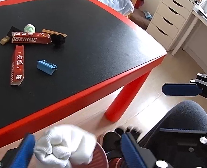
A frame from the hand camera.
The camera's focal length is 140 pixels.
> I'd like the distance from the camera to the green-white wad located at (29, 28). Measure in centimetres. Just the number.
28.2
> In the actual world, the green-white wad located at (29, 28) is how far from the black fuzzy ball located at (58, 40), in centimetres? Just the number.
8.1
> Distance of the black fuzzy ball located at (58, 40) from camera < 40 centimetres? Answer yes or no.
yes
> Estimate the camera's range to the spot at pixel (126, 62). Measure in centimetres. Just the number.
32.6
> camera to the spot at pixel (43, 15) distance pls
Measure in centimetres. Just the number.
37.2
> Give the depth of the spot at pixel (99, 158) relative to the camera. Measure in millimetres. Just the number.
457
